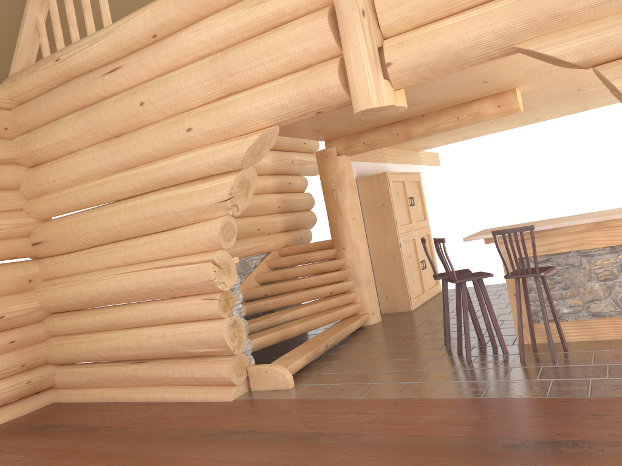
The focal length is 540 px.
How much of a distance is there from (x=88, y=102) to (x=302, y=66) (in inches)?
122

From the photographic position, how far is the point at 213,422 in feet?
17.0

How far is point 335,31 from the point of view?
492 centimetres

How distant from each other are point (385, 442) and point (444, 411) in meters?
0.68

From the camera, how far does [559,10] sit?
3.96 meters

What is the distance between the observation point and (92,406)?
264 inches

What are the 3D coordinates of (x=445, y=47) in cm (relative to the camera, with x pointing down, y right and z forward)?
(-151, 109, 438)

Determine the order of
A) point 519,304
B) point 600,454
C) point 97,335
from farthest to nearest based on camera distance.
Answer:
point 97,335 → point 519,304 → point 600,454

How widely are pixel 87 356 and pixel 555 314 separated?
5.58 meters

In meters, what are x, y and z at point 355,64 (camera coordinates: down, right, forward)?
(-1.47, 0.39, 4.68)

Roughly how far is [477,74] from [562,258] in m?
2.23

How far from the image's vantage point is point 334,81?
4.88 metres

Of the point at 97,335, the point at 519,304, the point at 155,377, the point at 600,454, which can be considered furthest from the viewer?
the point at 97,335

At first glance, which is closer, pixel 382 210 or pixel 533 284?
pixel 533 284

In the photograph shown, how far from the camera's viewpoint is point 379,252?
932cm

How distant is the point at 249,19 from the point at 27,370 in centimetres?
536

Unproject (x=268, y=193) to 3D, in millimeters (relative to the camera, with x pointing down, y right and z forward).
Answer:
(-677, -740, 9313)

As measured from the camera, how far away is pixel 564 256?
18.7 feet

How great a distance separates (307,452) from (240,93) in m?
3.47

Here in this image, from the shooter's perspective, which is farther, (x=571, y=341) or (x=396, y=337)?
(x=396, y=337)

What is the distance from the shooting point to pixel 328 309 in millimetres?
8287

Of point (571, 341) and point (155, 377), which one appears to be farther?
point (155, 377)

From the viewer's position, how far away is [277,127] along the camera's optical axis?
5444mm
